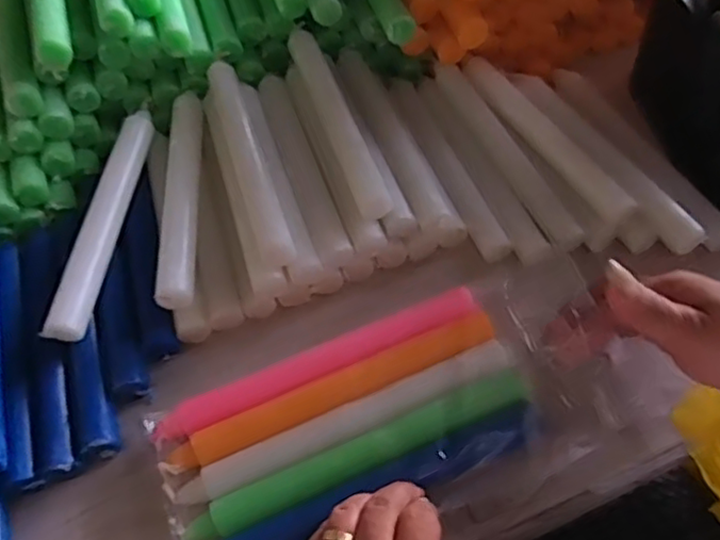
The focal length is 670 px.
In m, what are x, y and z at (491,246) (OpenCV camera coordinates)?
(0.092, -0.016, 0.460)

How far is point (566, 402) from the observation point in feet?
1.187

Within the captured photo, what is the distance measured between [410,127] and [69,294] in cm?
27.4

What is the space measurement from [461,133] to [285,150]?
133 millimetres

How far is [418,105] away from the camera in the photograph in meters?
0.544

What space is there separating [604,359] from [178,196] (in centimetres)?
31.4

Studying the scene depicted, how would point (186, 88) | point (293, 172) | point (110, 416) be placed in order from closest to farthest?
point (110, 416)
point (293, 172)
point (186, 88)

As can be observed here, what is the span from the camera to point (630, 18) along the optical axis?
1.853 feet

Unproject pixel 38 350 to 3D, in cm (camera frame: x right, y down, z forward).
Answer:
(-20.6, 5.4, 45.0)

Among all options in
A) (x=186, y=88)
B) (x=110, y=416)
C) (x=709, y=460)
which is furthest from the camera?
(x=186, y=88)

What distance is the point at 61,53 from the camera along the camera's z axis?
0.517 metres

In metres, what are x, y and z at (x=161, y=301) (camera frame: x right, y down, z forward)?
(-0.126, 0.021, 0.439)

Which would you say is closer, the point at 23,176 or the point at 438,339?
the point at 438,339

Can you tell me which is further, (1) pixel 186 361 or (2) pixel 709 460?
(1) pixel 186 361

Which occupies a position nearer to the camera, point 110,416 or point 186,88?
point 110,416

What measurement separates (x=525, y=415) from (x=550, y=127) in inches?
8.77

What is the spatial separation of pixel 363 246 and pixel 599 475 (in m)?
0.208

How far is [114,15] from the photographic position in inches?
20.72

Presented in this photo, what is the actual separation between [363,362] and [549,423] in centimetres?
12.0

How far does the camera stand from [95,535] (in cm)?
38.9

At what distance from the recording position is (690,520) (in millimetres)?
473

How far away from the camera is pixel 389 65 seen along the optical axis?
577 mm

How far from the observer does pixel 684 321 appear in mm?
313
